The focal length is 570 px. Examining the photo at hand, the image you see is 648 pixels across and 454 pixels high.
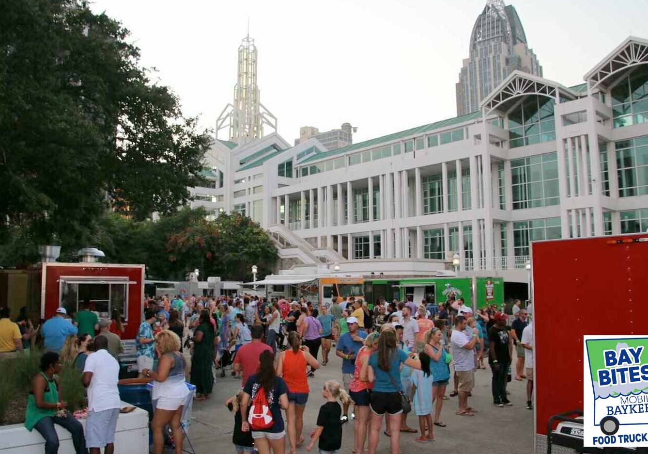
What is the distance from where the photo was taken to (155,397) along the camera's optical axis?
7126 millimetres

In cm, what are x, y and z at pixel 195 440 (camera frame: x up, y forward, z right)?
(-315, 849, -190)

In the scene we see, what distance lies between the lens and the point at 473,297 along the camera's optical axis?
26.9 m

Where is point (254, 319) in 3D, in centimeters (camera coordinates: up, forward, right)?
(-265, 1645, -198)

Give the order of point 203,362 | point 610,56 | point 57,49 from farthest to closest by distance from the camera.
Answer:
1. point 610,56
2. point 57,49
3. point 203,362

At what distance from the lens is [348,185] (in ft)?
172

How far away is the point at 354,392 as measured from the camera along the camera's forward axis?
7.48 meters

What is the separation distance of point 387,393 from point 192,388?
102 inches

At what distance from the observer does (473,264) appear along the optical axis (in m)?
42.4

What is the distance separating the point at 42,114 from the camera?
540 inches

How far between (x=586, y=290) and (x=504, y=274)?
3461 centimetres

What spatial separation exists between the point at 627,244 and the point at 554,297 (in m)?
1.06

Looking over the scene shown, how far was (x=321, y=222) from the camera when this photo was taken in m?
55.3

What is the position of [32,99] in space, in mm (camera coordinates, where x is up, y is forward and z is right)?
(3082, 13793, -7062)

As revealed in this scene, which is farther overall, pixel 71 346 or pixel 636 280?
pixel 71 346

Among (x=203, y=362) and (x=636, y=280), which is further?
(x=203, y=362)

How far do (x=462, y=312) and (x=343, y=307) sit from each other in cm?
521

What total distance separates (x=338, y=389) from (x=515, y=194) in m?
39.8

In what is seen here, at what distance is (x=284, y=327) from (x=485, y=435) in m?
12.2

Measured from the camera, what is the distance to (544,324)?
7.11 metres

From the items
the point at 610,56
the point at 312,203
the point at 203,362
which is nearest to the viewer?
the point at 203,362

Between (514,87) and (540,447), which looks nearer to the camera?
(540,447)

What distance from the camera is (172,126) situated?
64.4 feet
